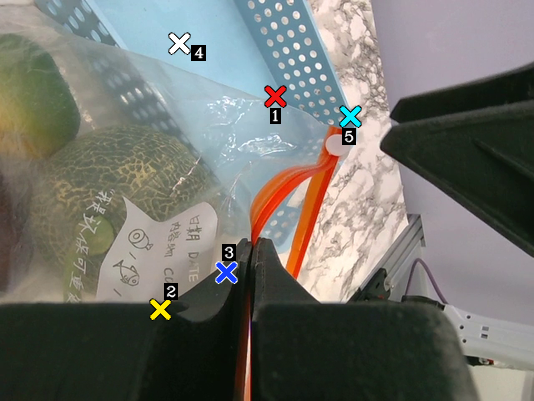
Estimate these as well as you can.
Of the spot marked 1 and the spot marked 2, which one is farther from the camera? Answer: the spot marked 1
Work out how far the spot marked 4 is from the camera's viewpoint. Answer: 326 mm
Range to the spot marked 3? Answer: 100 mm
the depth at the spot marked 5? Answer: 412 mm
